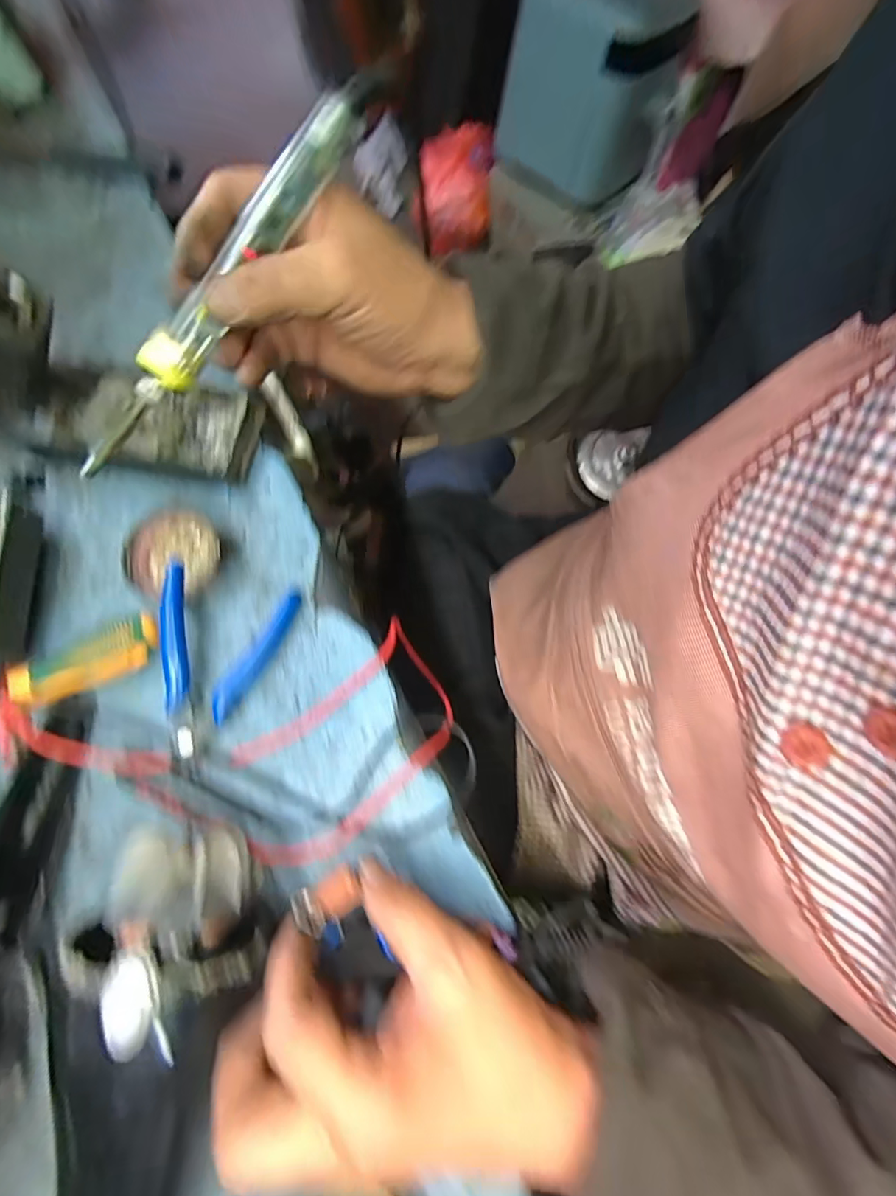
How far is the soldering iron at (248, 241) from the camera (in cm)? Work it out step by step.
Edges: (382, 66), (87, 476)
Real span across the line of sight ≈ 24.0 cm
Span in the image = √((382 - 87)² + (476 - 66)²) = 505 px
Focal length ≈ 510 px
Depth = focal length · real span / span in the image = 510 · 24.0 / 505 = 24.2 cm
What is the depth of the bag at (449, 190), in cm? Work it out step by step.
Edges: (454, 127), (447, 255)
Real span across the line of sight ≈ 34.4 cm
Span in the image = √((454 - 447)² + (255 - 127)²) = 128 px
Depth = focal length · real span / span in the image = 510 · 34.4 / 128 = 137.1 cm
